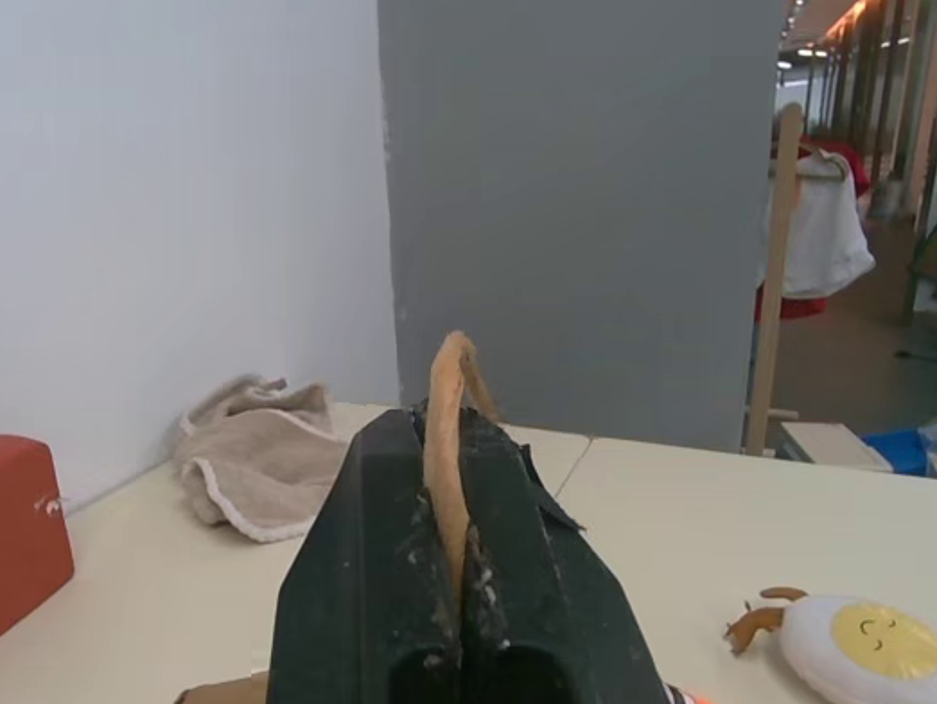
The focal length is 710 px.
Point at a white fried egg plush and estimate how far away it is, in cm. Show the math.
Location: (871, 658)
Edges: (828, 700), (853, 599)
Size in the image = √((853 − 828)² + (700 − 599)²) = 104 px
Physical size ≈ 5.6 cm
Distance from the camera = focal length × physical size ÷ size in the image = 710 × 5.6 ÷ 104 = 38.2 cm
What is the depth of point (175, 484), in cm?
66.6
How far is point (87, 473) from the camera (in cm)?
63.4
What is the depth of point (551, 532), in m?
0.067
